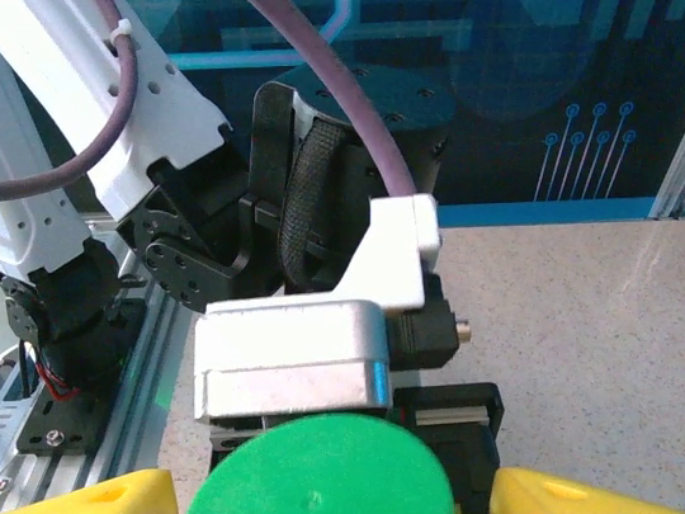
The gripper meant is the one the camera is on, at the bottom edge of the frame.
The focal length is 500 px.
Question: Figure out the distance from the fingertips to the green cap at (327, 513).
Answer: Approximately 0.02 m

